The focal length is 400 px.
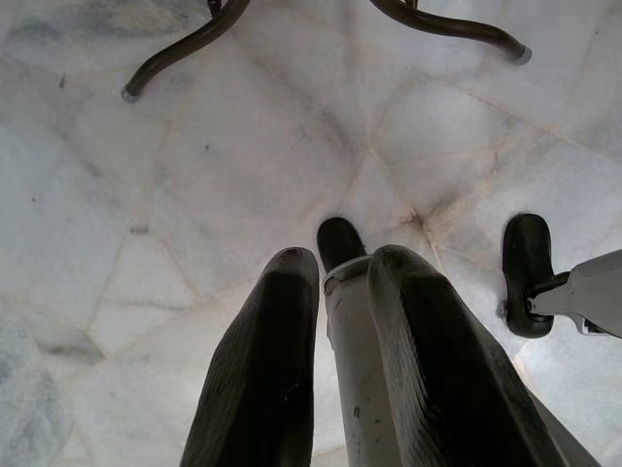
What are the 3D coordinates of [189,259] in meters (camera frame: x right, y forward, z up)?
(-0.220, 0.682, -0.047)

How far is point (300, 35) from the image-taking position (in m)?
0.657

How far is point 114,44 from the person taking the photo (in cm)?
67.5

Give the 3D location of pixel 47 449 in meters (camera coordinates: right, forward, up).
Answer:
(-0.497, 0.724, -0.400)

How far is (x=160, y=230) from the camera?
683 mm

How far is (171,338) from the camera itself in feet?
2.275

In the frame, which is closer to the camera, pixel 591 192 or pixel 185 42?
pixel 185 42

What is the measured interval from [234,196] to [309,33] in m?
0.299

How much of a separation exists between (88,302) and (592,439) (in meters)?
0.903

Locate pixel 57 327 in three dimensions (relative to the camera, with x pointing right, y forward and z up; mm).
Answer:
(-467, 707, -172)

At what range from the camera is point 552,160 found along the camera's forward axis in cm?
64.9

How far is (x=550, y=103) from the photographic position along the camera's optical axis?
646 millimetres

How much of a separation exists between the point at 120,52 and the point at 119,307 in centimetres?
44.5

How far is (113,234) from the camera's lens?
68.9 cm

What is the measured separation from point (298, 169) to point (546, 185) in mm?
412

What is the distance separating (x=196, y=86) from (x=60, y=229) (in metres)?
0.351

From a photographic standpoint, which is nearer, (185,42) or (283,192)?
(185,42)

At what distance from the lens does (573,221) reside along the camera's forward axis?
0.651 meters

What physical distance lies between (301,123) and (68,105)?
0.413 meters

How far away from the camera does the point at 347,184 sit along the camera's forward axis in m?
0.662

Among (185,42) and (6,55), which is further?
(6,55)
